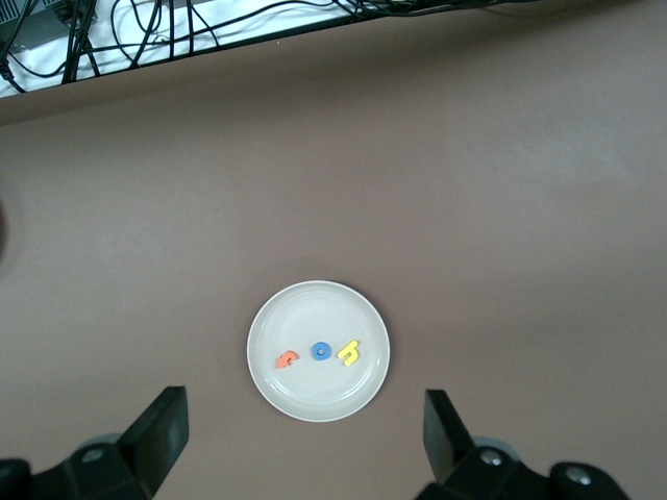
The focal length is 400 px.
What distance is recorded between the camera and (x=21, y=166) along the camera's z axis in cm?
59.0

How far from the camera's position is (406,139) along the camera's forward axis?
57.6cm

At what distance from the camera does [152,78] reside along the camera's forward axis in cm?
58.4

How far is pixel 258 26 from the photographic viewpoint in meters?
0.578

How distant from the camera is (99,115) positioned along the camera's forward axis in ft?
1.924

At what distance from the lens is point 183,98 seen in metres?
0.583

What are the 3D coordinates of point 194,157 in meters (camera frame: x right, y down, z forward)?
(-0.206, -0.136, 0.583)

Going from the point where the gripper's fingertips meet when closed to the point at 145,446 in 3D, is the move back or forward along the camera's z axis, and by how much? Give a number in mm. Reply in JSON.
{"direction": "back", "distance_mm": 48}

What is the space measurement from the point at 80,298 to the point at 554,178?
0.711m

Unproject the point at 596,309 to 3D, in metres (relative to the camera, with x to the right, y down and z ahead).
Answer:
(0.373, 0.083, 0.572)

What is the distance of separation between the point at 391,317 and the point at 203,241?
292 millimetres

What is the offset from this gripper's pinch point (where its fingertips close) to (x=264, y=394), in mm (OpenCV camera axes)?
(-90, 140, 399)

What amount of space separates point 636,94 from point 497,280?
1.082 ft

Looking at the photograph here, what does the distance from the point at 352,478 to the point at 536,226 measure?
0.452 meters

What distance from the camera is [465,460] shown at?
0.105 m

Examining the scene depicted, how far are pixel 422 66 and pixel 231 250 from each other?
38.2 centimetres

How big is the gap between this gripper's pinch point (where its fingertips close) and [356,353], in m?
0.423

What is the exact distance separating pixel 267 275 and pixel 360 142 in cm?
23.3

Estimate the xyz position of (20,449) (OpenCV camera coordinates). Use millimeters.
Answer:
(-469, 294, 595)

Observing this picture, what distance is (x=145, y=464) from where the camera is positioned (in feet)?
0.382

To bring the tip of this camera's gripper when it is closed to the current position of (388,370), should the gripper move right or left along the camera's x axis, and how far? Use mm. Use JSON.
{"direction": "right", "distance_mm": 86}

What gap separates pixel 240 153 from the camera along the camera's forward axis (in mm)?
581
